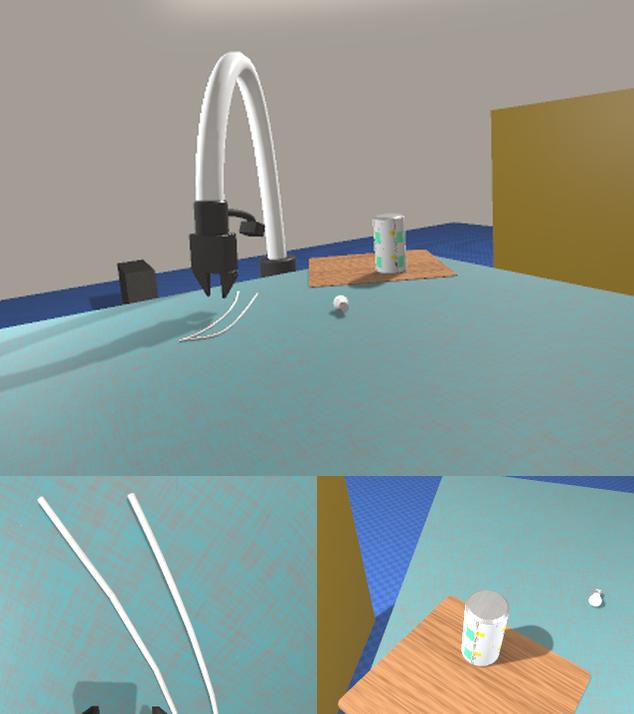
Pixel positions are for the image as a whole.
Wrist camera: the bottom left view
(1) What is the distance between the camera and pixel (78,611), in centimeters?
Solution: ~12.7cm
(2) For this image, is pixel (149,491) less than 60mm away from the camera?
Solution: no
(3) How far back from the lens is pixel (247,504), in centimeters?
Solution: ~11.1cm
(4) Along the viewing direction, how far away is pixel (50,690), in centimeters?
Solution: ~14.5cm
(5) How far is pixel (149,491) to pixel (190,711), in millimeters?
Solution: ~151mm
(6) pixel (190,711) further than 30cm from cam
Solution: no
